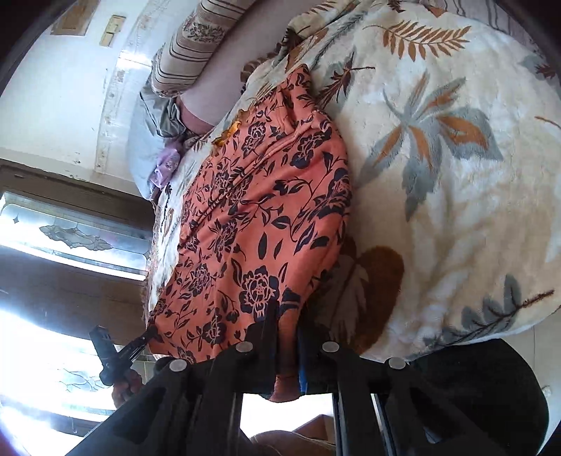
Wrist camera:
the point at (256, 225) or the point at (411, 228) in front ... The point at (411, 228).
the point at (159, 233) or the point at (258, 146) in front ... The point at (258, 146).
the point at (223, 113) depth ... 619 mm.
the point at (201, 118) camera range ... 637 mm.
